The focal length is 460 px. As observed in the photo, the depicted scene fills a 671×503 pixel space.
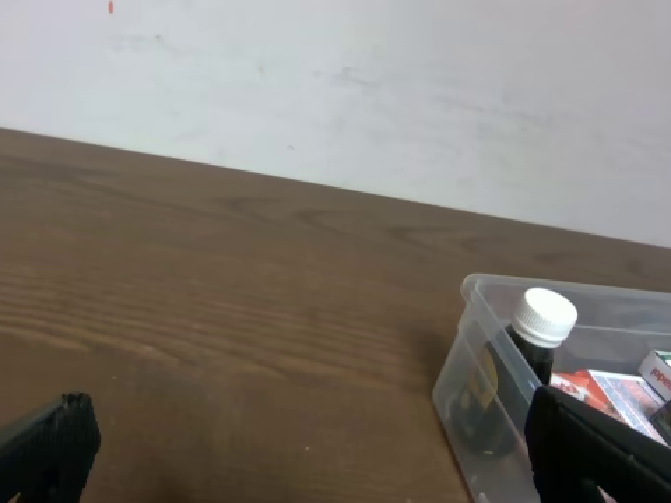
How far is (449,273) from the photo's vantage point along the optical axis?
506 millimetres

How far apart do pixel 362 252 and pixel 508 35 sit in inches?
12.16

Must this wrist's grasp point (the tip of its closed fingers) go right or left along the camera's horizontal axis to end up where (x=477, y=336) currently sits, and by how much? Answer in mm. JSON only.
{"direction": "right", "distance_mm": 94}

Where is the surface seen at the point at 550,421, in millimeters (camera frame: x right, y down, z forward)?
(37, 30, 82)

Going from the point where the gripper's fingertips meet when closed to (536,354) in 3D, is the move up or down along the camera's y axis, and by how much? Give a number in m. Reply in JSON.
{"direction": "down", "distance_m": 0.024}

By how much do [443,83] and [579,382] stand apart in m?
0.379

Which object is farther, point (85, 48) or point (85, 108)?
point (85, 108)

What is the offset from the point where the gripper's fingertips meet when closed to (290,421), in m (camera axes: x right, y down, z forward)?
(-0.021, 0.076, 0.196)

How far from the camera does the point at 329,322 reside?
38.6cm

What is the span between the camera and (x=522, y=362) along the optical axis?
0.782 ft

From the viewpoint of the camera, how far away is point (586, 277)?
57.7cm

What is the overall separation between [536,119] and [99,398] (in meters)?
0.582

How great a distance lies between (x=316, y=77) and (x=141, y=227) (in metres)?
0.275

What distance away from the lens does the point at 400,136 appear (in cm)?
59.7

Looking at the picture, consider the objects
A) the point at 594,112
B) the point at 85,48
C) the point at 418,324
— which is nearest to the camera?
the point at 418,324

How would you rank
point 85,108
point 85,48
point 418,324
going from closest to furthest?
point 418,324 → point 85,48 → point 85,108

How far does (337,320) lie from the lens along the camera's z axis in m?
0.391

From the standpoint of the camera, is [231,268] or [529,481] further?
[231,268]

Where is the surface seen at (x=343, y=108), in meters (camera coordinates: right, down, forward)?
(0.009, -0.179, 0.572)

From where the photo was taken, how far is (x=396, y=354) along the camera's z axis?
37.2cm

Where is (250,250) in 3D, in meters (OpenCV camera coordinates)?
(-0.085, -0.001, 0.450)

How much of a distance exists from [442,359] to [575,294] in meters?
0.112

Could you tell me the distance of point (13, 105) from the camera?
537mm

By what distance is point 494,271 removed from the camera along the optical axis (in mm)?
534

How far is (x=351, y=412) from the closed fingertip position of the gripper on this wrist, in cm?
23.0

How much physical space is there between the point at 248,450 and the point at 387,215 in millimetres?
384

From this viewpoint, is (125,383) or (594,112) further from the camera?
(594,112)
